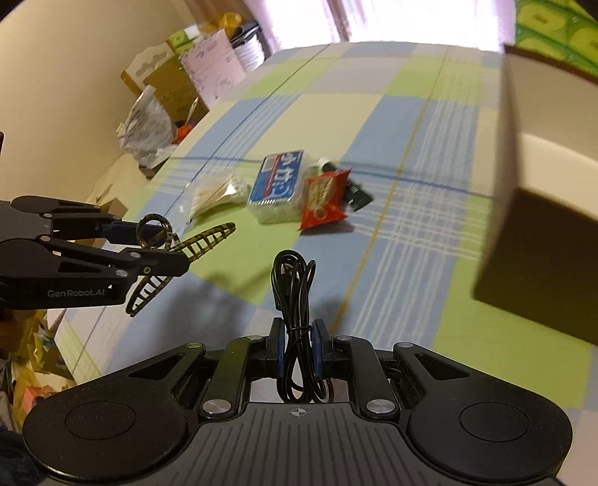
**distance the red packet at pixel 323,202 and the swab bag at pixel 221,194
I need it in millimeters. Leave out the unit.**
132

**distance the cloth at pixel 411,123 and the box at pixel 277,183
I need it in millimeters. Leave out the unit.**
189

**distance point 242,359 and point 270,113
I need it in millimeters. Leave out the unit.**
430

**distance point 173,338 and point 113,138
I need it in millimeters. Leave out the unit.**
1622

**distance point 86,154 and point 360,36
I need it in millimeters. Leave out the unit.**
1622

